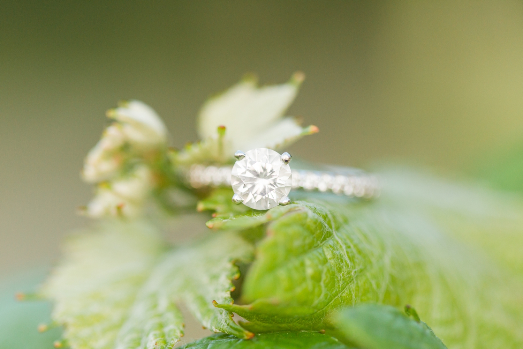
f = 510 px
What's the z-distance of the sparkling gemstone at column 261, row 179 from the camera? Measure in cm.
4.7
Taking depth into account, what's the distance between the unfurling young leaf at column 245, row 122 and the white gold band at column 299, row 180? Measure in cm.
0.9
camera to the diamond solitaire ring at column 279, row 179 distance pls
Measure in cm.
4.7
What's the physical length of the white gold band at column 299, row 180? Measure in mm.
23
